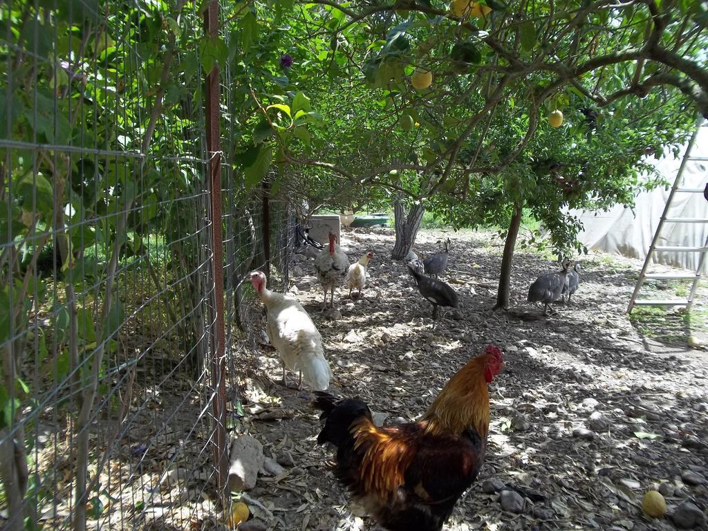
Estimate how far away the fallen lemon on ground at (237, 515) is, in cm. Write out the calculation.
Opposite edges: (233, 502), (233, 529)
Actual size: about 15.6 cm
Size in the image = 529 - 502 = 27 px
Focal length: about 480 px
Distance = focal length * actual size / size in the image = 480 * 15.6 / 27 = 277.3 cm
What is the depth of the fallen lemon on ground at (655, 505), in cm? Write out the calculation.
Opposite edges: (653, 490), (653, 518)
Actual size: about 17.1 cm
Size in the image = 518 - 490 = 28 px
Distance = focal length * actual size / size in the image = 480 * 17.1 / 28 = 293.1 cm
